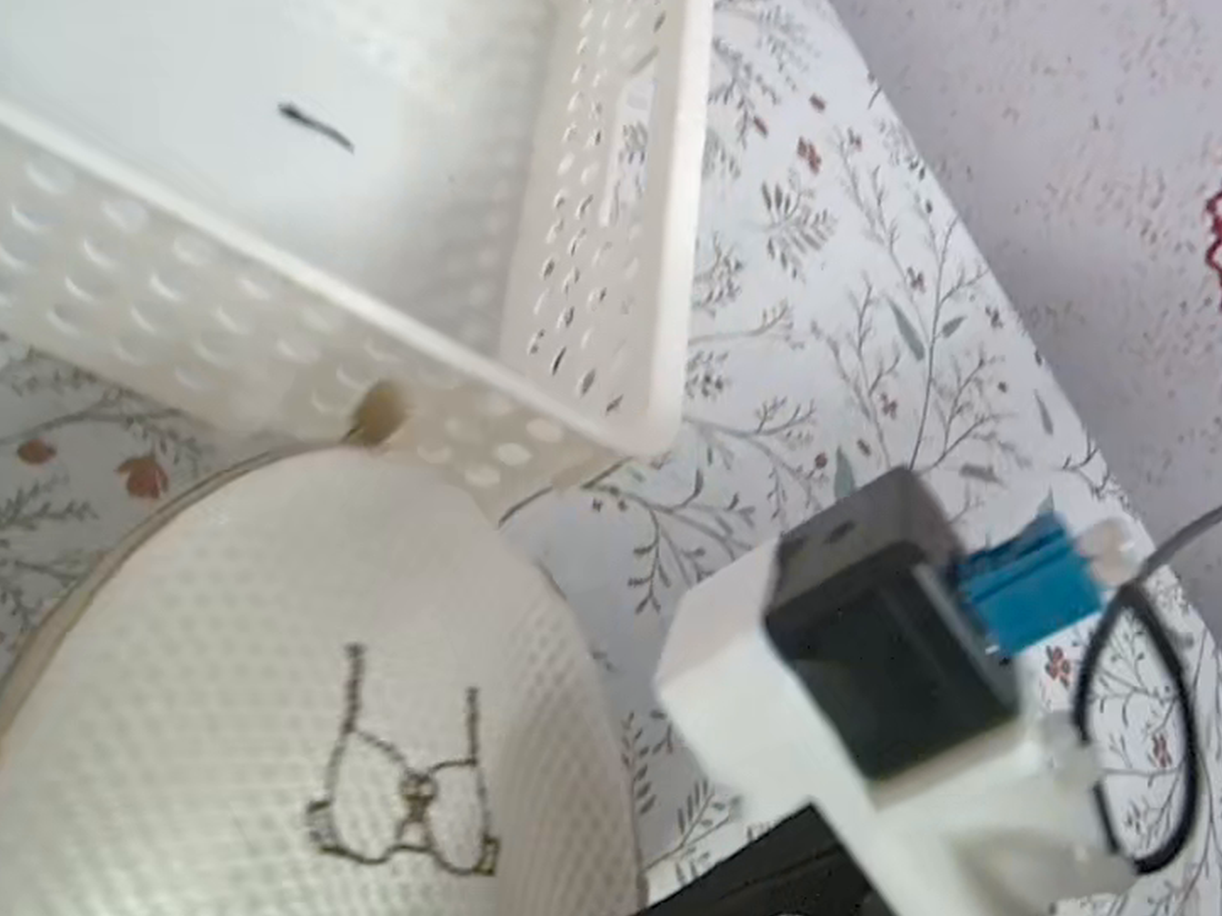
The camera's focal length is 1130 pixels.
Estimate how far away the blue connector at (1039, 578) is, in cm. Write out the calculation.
Physical span ≈ 1.9 cm
Edge pixels: (972, 618), (1082, 554)
Span in pixels = √((1082 − 972)² + (618 − 554)²) = 127 px
Depth = focal length × physical span / span in pixels = 1130 × 1.9 / 127 = 16.9 cm
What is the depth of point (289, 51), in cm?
34.7
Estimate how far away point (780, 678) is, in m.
0.166
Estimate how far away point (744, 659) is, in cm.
16.6
